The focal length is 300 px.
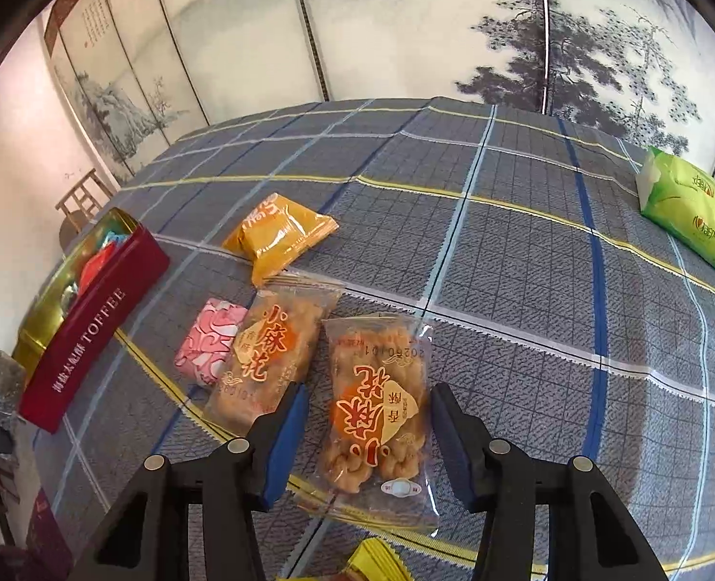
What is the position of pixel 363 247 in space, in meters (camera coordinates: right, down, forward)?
(0.004, -0.029, 0.198)

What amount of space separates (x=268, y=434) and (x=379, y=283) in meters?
0.115

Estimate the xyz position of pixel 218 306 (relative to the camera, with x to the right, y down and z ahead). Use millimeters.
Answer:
(-81, 8, 158)

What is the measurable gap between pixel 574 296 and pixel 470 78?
0.536 m

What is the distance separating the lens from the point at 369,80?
547 mm

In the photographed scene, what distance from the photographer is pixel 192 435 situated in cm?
13.4

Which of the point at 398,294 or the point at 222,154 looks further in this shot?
the point at 222,154

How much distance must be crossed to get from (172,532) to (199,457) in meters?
0.099

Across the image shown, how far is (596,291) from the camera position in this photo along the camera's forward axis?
141 mm

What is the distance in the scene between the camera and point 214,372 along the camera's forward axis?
134 mm

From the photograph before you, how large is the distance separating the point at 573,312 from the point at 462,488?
12.6cm

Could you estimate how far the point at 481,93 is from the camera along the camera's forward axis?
462 mm

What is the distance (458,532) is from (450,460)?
46 mm

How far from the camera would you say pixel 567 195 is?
20.2 cm

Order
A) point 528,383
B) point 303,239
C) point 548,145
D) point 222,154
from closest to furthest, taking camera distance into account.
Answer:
point 528,383, point 303,239, point 548,145, point 222,154

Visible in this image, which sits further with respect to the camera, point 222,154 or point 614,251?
point 222,154

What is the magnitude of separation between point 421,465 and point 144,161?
1.853 meters

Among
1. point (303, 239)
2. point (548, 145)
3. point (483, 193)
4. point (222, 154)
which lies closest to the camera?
point (303, 239)

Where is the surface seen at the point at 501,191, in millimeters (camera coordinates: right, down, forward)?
(117, -84, 214)

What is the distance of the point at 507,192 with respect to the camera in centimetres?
21.3

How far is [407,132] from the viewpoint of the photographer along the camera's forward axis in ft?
1.020

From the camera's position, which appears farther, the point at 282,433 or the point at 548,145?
the point at 548,145

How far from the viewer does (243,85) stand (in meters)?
0.661
